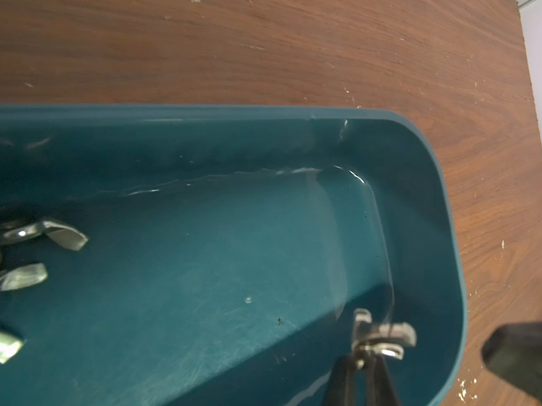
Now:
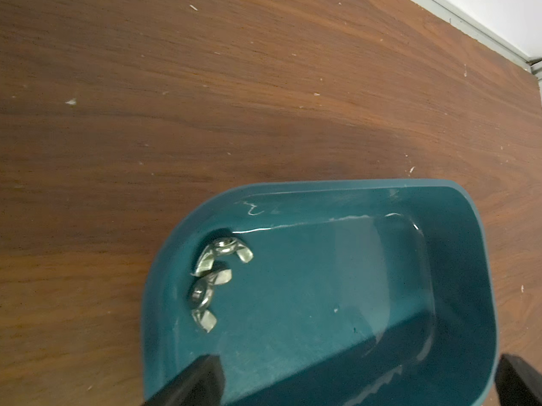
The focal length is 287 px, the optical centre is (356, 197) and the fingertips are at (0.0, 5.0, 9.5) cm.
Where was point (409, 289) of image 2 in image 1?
[357, 260]
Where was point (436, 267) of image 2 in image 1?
[390, 230]
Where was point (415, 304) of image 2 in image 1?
[366, 277]
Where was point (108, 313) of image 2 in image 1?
out of view
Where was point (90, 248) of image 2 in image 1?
out of view
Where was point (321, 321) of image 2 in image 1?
[225, 317]
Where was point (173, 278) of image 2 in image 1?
out of view
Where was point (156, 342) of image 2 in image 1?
out of view
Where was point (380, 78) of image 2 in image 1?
out of view
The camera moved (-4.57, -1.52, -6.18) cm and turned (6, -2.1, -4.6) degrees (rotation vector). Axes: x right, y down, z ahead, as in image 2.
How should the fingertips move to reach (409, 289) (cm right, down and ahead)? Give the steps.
In image 1: (357, 260)
Lens distortion: small
Corrected for the turn = (357, 260) rotated by (-6, 2.1, 4.6) degrees = (361, 293)
Disparity in x = 361 - 409 = -48 px
Pixels from centre = 361 - 356 = 5 px
Depth = (focal length * move right - pixels from centre * move ahead) / disparity = (287 * (-4.57) - 5 * (-6.18)) / (-48) = (-1311.59 - (-30.9)) / (-48) = -1280.69 / (-48) = 26.7 cm
Right of the camera: about 4.9 cm
Down from the camera: about 8.0 cm
From the fingertips = (right, down, depth) - fingertips = (4.9, 8.0, 26.7) - (0.0, 5.0, 9.5) = (4.9, 3.0, 17.2) cm
Between the fingers? no
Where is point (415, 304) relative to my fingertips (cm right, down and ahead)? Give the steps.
In image 1: (366, 277)
Lens distortion: small
Corrected for the turn = (366, 277) rotated by (-6, 2.1, 4.6) degrees = (369, 312)
Disparity in x = 369 - 415 = -46 px
Pixels from centre = 369 - 356 = 13 px
Depth = (focal length * move right - pixels from centre * move ahead) / disparity = (287 * (-4.57) - 13 * (-6.18)) / (-46) = (-1311.59 - (-80.34)) / (-46) = -1231.25 / (-46) = 26.8 cm
Right of the camera: about 5.4 cm
Down from the camera: about 9.3 cm
From the fingertips = (right, down, depth) - fingertips = (5.4, 9.3, 26.8) - (0.0, 5.0, 9.5) = (5.4, 4.3, 17.3) cm
Between the fingers? no
